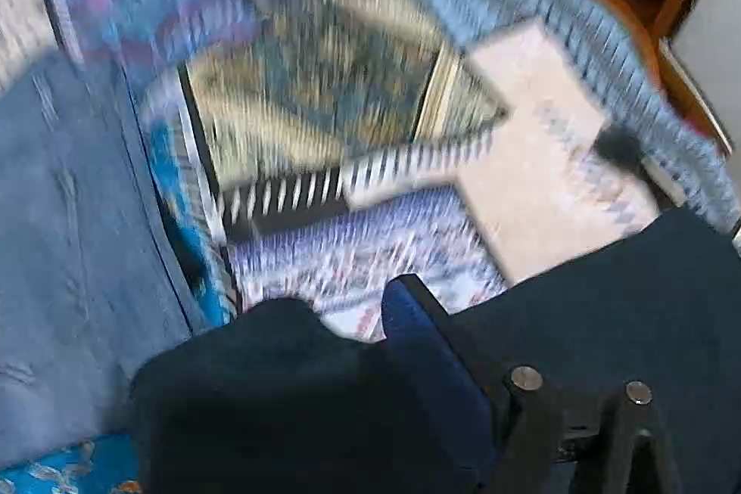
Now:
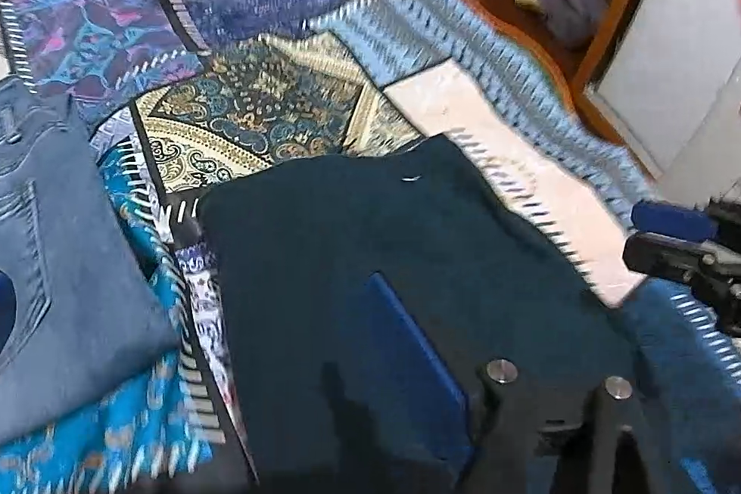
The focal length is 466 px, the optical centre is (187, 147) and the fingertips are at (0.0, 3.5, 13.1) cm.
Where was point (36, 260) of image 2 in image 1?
[74, 260]
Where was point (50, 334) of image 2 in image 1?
[86, 348]
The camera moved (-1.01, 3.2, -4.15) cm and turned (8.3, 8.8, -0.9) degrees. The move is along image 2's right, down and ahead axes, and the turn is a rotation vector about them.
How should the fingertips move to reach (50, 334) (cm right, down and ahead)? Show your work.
Same point in image 1: (86, 348)
Lens distortion: large, but it mostly cancels out here
Corrected for the turn = (86, 348) rotated by (-8.3, -8.8, 0.9) degrees = (-8, 445)
Disparity in y = 445 - 334 = 111 px
Pixels from centre = 445 - 147 = 298 px
Depth = (focal length * move down - pixels from centre * move ahead) / disparity = (466 * 3.2 - 298 * (-4.15)) / 111 = (1491.2 - (-1236.7)) / 111 = 2727.9 / 111 = 24.6 cm
Right of the camera ≈ -8.0 cm
Down from the camera ≈ 10.9 cm
Offset = (right, down, depth) - fingertips = (-8.0, 10.9, 24.6) - (0.0, 3.5, 13.1) = (-8.0, 7.4, 11.5) cm
Would the fingertips close on that exact spot? no
